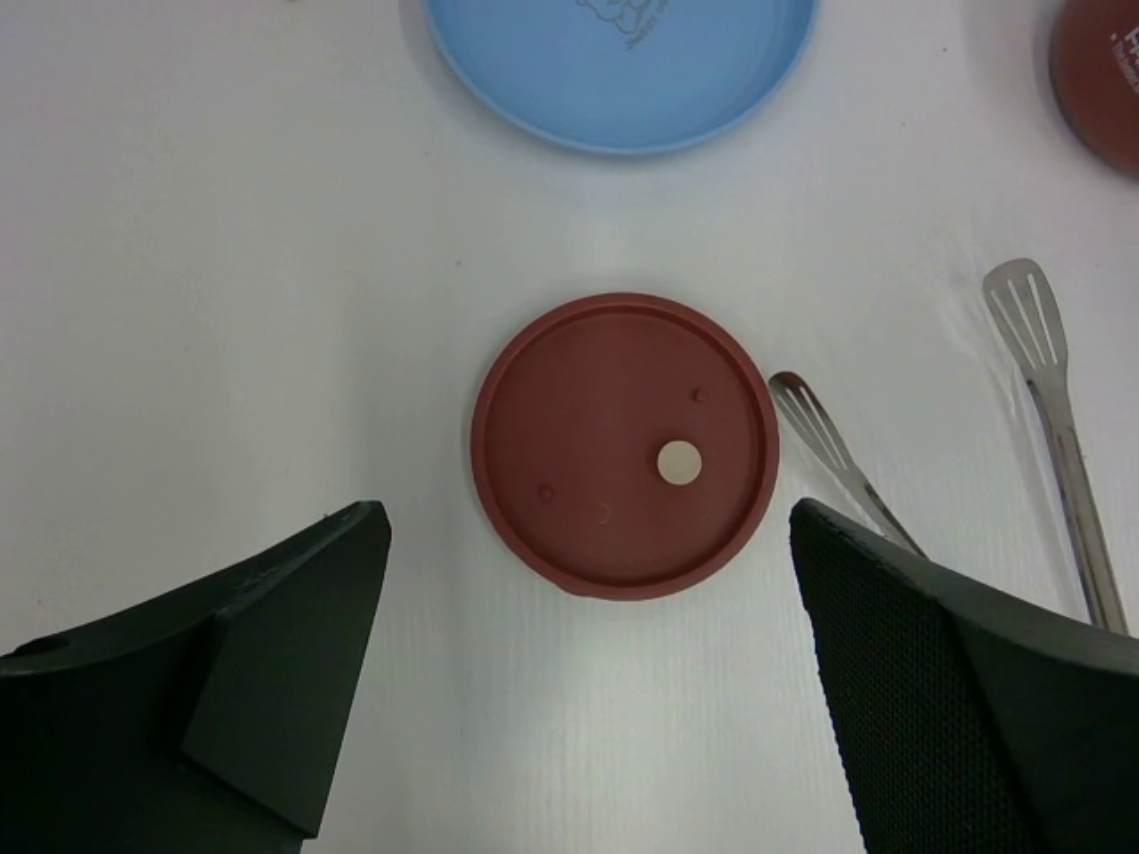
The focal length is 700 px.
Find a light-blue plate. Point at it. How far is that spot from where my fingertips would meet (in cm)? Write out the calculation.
Where the fingertips would meet: pixel (583, 517), depth ≈ 14.9 cm
Light-blue plate: pixel (598, 75), depth ≈ 35.2 cm
Forward = object depth - fingertip depth = 35.2 - 14.9 = 20.3 cm
Right of the fingertips ≈ 0.9 cm
Down from the fingertips ≈ -19.9 cm
Distance = √(forward² + right² + down²) = √(20.3² + 0.9² + (-19.9)²) = 28.4 cm
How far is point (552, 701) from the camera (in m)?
0.32
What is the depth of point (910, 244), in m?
0.35
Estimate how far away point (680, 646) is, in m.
0.32
